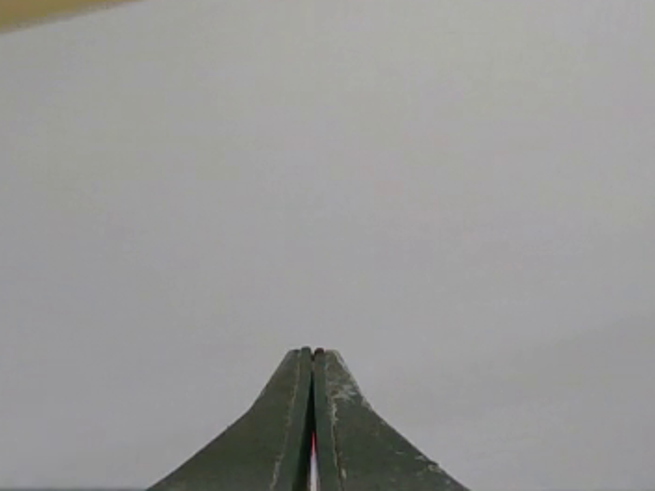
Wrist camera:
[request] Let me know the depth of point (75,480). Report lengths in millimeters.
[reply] Somewhere near 619 millimeters.
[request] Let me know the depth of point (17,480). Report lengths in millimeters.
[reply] Somewhere near 617 millimeters.
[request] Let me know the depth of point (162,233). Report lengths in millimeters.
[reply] Somewhere near 615 millimeters.
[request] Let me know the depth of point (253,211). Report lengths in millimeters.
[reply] Somewhere near 617 millimeters.
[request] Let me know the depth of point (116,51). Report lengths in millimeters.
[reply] Somewhere near 608 millimeters.
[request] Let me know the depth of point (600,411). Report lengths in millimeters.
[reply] Somewhere near 632 millimeters.
